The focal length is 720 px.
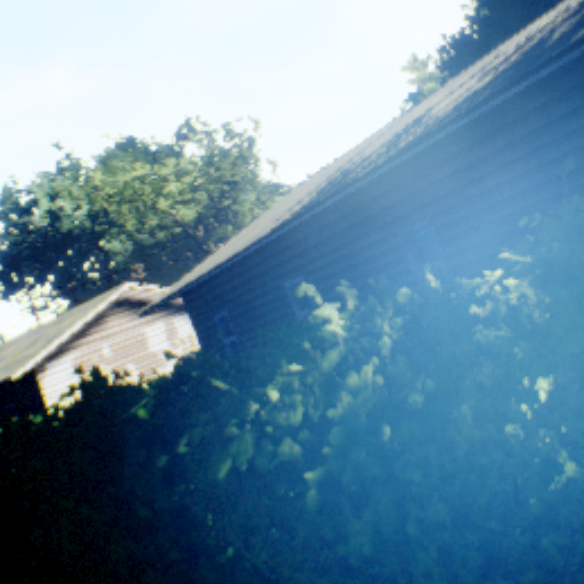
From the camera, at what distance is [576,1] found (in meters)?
11.6

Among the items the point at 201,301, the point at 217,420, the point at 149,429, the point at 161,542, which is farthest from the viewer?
the point at 201,301

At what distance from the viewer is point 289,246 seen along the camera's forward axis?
1641 centimetres

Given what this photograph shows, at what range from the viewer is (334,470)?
3.00 metres

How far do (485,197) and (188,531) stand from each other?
21.9ft

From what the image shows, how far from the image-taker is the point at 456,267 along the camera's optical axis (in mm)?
11626

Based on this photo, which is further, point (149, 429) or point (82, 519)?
point (82, 519)

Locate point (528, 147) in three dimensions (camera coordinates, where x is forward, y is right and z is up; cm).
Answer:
(938, 323, 196)

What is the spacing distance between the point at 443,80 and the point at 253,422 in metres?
71.7

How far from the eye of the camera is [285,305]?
692 inches

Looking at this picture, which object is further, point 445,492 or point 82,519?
point 82,519

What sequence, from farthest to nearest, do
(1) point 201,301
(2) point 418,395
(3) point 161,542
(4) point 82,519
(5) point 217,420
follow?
(1) point 201,301, (4) point 82,519, (3) point 161,542, (5) point 217,420, (2) point 418,395

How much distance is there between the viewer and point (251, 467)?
377 cm

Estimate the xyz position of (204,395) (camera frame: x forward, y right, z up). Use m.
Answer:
(4.44, -0.48, -0.57)

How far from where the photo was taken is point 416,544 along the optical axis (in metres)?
3.28

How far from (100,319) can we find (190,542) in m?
29.9

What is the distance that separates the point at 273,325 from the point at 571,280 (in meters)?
16.3

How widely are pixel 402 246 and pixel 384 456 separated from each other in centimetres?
966

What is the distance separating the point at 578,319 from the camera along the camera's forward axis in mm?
2273

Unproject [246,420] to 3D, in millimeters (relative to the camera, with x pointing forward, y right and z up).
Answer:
(3904, -204, -631)

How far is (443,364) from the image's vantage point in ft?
10.7

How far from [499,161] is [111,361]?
89.1 feet

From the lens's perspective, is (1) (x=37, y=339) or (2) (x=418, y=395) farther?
(1) (x=37, y=339)
